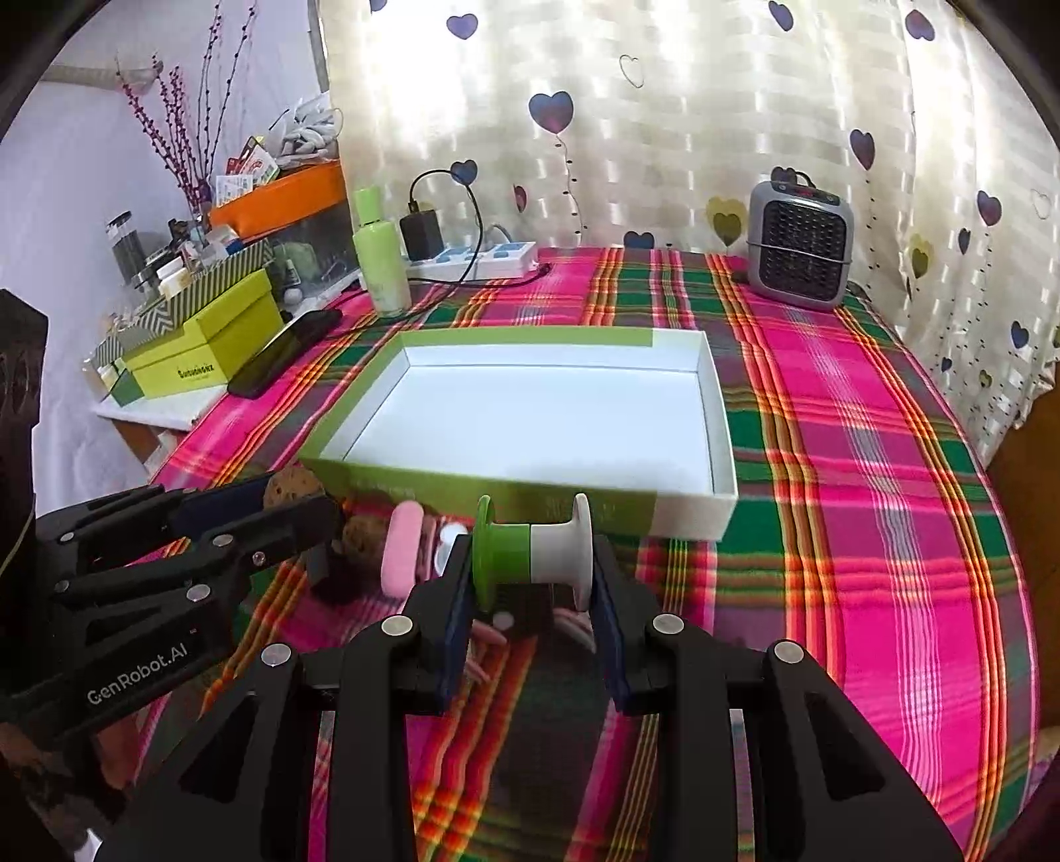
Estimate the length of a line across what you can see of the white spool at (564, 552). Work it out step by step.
True span ≈ 1.5 cm
Opposite edges: (530, 552), (592, 552)
Span in the image = 592 - 530 = 62 px
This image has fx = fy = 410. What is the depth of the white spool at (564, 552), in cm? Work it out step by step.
Depth = focal length · true span / span in the image = 410 · 1.5 / 62 = 9.9 cm
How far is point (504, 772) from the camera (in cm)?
11.9
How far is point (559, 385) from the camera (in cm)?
28.5
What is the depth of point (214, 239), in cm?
47.9
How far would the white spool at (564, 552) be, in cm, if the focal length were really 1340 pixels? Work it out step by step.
Depth = focal length · true span / span in the image = 1340 · 1.5 / 62 = 32.4 cm
